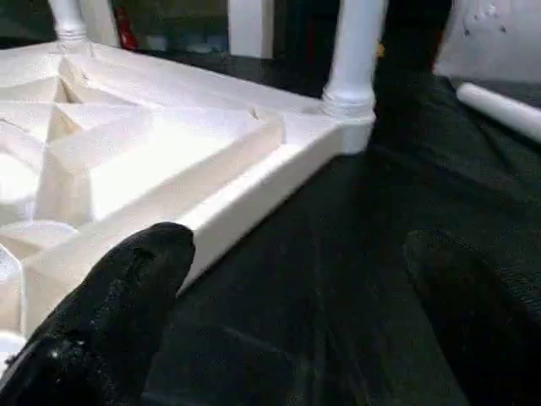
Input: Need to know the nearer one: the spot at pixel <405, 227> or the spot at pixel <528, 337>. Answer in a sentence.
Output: The spot at pixel <528, 337> is nearer.
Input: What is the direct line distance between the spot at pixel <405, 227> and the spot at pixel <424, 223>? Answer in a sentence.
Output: The distance is about 20 mm.
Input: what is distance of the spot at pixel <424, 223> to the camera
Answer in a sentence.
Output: It's 303 mm away.
